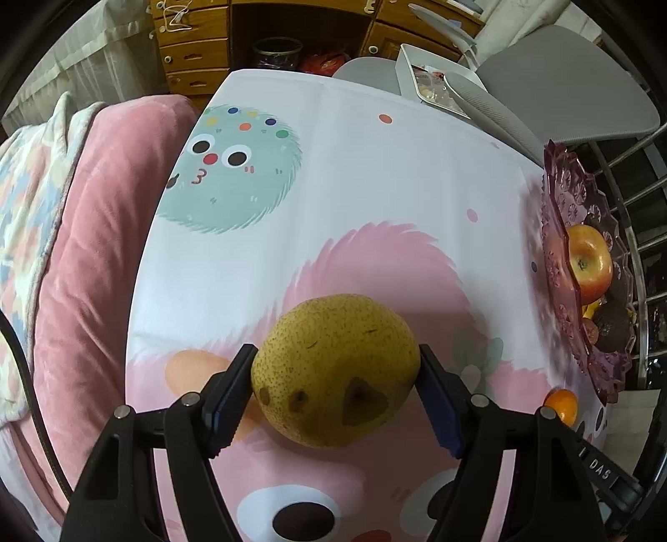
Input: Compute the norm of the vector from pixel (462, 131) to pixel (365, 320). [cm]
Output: I get 25.0 cm.
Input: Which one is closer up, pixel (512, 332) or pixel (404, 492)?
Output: That would be pixel (404, 492).
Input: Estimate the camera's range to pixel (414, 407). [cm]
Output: Looks like 14.1 cm.
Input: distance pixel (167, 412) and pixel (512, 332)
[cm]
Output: They're about 22.6 cm apart.
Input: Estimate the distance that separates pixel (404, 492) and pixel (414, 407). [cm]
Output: Estimated: 6.6 cm.
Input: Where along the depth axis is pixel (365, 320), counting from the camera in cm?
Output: I'd estimate 8.9 cm.
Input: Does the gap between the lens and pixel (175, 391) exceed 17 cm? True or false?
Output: false
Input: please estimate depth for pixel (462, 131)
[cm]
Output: Close to 21.4 cm.
